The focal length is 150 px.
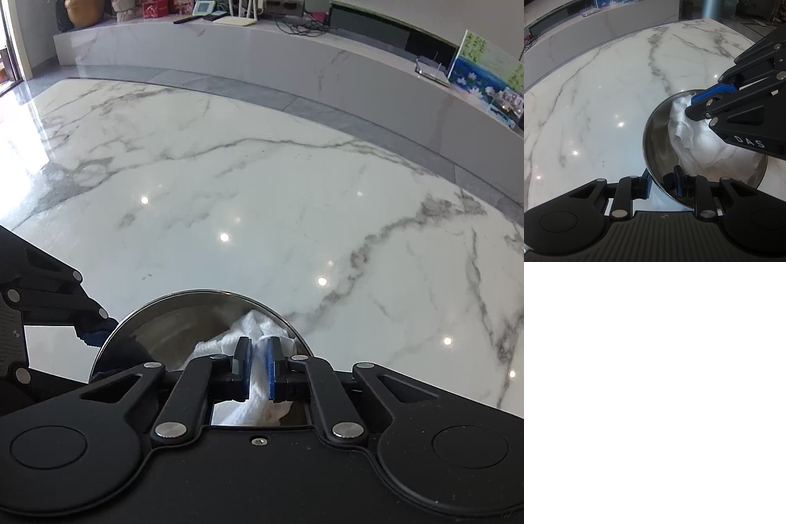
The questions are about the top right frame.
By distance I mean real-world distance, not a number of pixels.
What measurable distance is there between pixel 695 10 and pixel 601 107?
1.998 m

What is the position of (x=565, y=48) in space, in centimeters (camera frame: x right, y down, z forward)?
(-77.9, -70.3, 97.5)

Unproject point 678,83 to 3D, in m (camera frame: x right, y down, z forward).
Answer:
(0.043, -0.091, 0.273)

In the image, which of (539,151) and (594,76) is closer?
(539,151)

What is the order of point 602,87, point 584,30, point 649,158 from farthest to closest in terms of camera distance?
point 584,30
point 602,87
point 649,158

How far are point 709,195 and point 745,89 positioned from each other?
6.7 cm

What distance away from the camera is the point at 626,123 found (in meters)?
0.235

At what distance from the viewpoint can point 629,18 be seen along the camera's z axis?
1.088m

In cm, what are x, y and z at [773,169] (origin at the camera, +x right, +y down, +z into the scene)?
(19.1, 6.1, 18.2)

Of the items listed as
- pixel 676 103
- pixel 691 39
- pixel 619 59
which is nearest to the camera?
pixel 676 103

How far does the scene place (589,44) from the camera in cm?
109.7

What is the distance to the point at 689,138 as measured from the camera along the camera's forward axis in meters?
0.156

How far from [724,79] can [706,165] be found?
9.0 centimetres

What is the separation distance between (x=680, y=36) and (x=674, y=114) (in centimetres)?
34.2

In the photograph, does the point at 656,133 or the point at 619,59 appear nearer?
the point at 656,133

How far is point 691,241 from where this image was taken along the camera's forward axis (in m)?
0.041

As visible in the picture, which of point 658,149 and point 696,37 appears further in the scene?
point 696,37

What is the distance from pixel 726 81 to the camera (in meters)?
0.119

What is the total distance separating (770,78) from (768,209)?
69 millimetres

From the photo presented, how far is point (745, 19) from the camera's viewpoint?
1616 millimetres

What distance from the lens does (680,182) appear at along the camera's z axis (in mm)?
108

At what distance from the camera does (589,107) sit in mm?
255

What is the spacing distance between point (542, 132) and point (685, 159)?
0.269m
